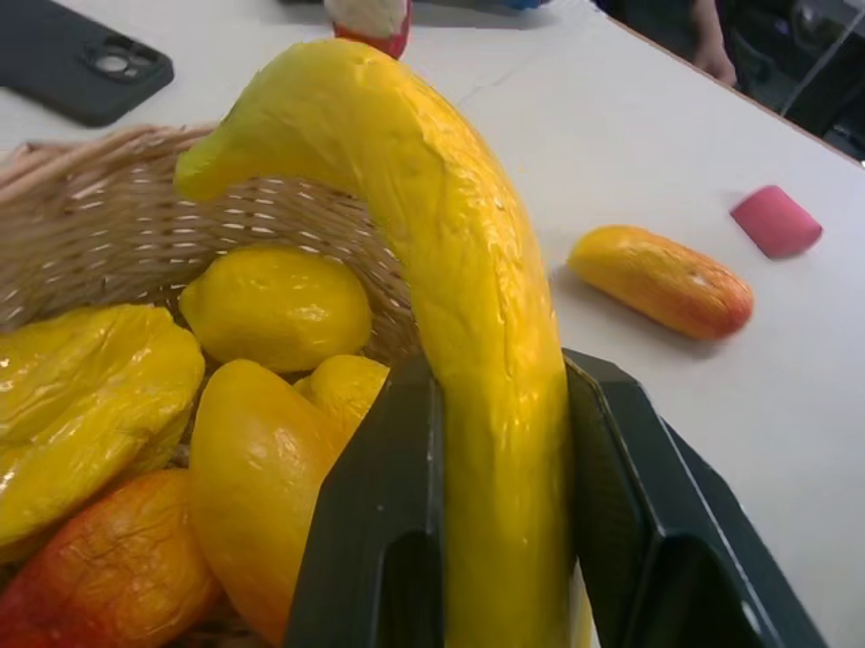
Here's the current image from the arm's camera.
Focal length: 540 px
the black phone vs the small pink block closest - The black phone
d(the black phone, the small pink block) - 53 cm
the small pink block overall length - 6 cm
